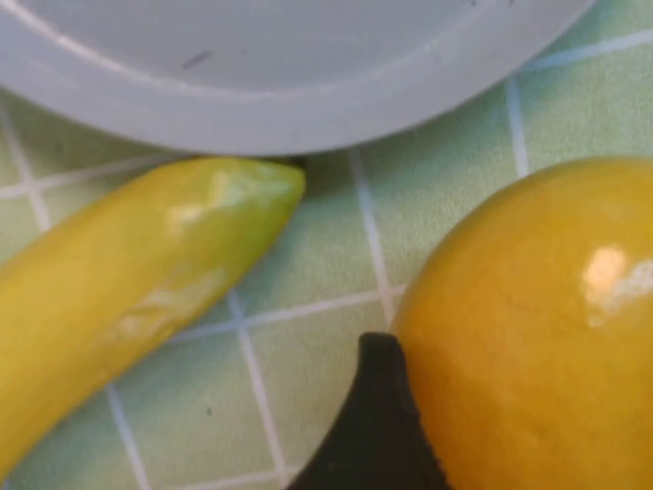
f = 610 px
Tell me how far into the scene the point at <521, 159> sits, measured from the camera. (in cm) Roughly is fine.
15

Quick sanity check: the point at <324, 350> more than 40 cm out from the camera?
nope

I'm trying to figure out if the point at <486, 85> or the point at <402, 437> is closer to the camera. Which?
point at <402, 437>

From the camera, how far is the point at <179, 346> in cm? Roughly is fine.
17

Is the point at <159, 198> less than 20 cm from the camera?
yep

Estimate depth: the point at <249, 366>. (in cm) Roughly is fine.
17

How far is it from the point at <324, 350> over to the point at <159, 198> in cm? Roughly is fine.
7

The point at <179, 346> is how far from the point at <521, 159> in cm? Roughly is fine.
10

